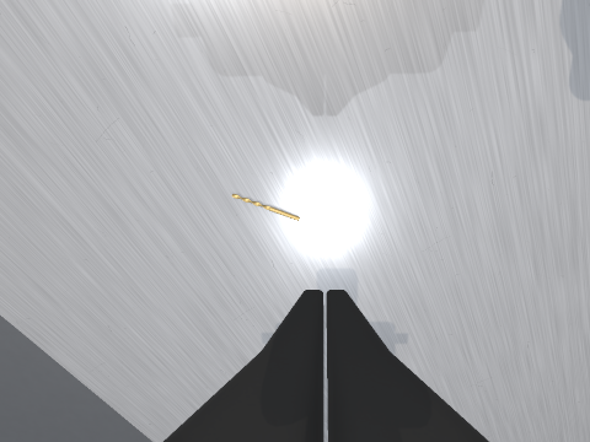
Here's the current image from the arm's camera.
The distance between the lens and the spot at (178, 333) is 10.9 inches.
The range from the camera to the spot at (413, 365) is 10.5 inches.
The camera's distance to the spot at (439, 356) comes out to 10.2 inches.
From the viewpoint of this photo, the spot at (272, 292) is 9.7 inches away.
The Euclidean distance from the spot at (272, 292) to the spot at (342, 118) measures 6.0 inches.
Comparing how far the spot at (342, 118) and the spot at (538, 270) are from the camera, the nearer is the spot at (342, 118).
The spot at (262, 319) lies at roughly 10.2 inches from the camera.
